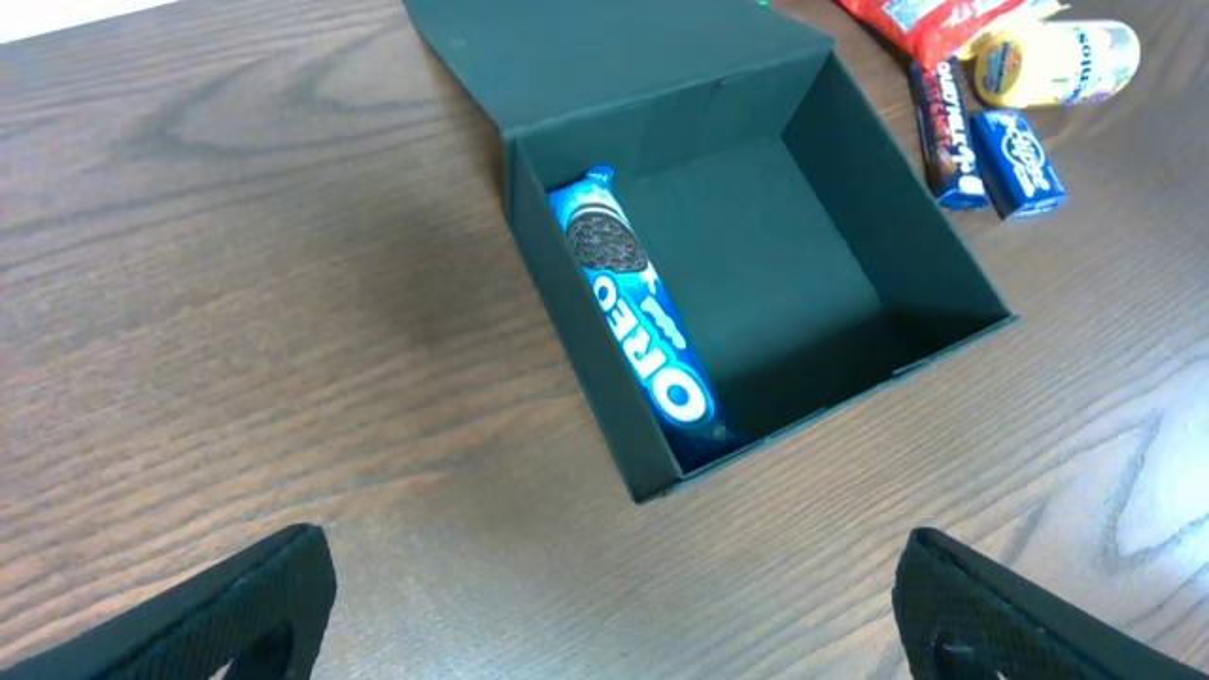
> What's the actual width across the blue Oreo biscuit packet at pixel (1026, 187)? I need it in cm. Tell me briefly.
4.3 cm or so.
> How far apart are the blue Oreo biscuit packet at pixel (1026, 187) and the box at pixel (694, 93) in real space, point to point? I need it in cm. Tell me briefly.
Estimated: 24.5 cm.
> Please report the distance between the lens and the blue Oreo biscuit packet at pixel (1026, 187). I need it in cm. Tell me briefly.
Estimated at 40.6 cm.
